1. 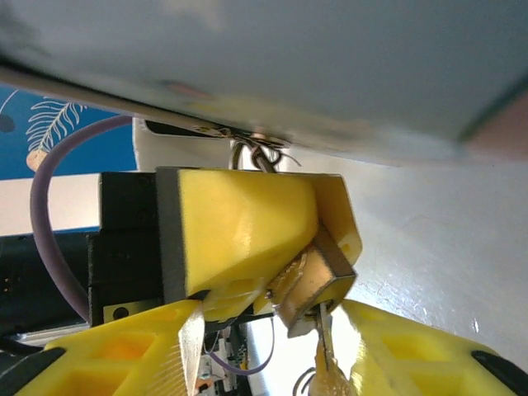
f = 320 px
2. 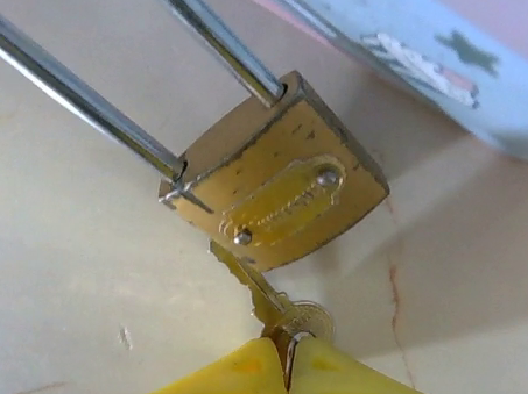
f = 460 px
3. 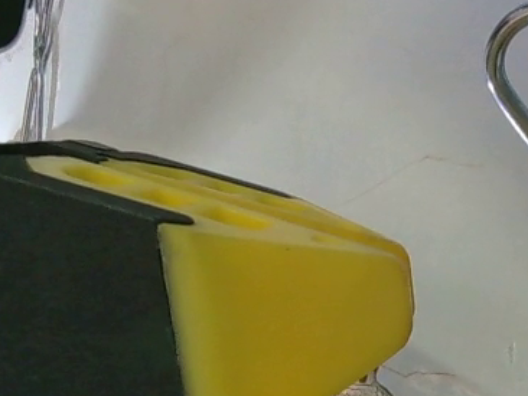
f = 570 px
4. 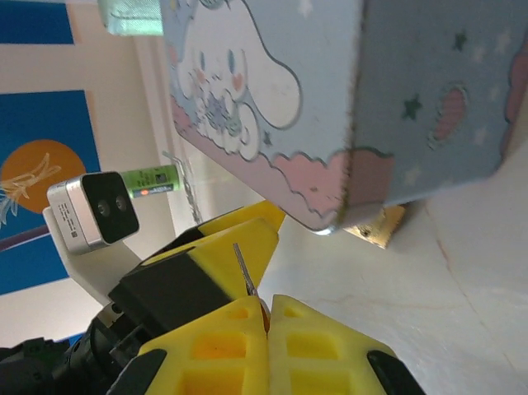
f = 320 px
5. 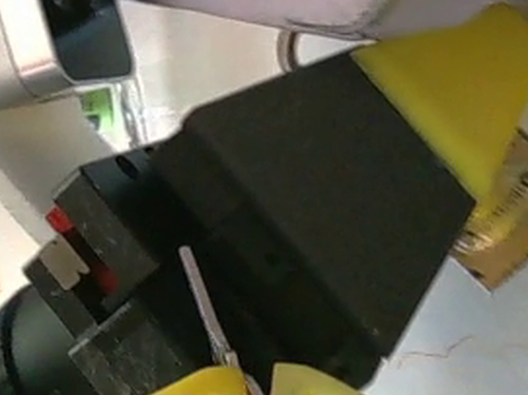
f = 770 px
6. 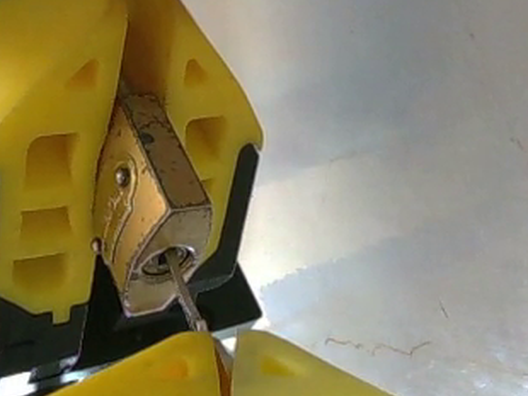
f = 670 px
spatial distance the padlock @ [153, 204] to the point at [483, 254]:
96mm
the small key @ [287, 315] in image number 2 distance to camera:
93mm
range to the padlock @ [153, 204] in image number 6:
103mm
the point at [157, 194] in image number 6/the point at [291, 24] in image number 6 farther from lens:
the point at [291, 24] in image number 6
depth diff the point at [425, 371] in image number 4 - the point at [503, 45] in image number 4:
70mm
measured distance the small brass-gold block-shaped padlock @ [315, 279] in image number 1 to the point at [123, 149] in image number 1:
724mm
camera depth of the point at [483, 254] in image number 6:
168mm
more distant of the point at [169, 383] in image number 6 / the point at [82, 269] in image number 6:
the point at [82, 269] in image number 6
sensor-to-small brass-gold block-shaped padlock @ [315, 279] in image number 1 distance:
78mm
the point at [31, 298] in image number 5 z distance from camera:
182mm
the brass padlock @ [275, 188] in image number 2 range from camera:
72mm
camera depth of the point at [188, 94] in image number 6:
112mm
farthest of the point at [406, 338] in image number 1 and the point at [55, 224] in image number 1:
the point at [55, 224] in image number 1
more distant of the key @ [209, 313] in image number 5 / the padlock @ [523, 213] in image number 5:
the padlock
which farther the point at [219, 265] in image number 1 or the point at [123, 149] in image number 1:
the point at [123, 149] in image number 1
